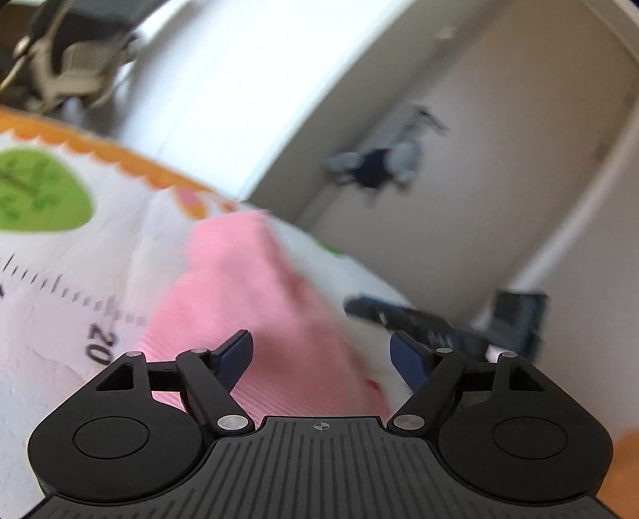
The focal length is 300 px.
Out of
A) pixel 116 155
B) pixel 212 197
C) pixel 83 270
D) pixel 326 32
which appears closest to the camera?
pixel 83 270

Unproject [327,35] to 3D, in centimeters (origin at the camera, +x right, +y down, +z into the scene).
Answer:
(0.6, -60.3, 61.3)

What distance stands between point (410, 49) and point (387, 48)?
0.17 metres

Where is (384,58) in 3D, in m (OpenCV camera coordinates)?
(0.174, -0.615, 0.722)

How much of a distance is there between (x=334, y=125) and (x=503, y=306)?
30.93 inches

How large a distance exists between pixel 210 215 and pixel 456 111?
1060mm

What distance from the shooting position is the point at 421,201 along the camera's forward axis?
112.8 cm

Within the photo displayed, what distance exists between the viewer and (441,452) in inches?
1.98

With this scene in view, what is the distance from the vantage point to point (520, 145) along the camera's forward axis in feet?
3.11

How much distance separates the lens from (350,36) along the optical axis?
597mm

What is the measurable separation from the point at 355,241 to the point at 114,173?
40.51 inches

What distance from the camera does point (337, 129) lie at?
91.4 centimetres

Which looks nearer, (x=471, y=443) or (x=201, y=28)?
(x=471, y=443)

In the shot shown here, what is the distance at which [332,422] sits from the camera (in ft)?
0.20

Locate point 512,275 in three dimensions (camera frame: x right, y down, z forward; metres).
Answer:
(0.785, 0.033, 1.089)

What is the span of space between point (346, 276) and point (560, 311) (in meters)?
0.99

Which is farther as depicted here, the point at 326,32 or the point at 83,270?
the point at 326,32

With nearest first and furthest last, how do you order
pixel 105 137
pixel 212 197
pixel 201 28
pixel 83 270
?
pixel 83 270, pixel 212 197, pixel 201 28, pixel 105 137

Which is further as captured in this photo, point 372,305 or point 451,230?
point 451,230

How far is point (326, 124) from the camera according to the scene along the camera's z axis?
2.717 ft

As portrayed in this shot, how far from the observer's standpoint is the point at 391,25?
0.59 meters

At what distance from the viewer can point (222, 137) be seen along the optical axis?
2.541 feet

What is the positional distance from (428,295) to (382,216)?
14.96 inches
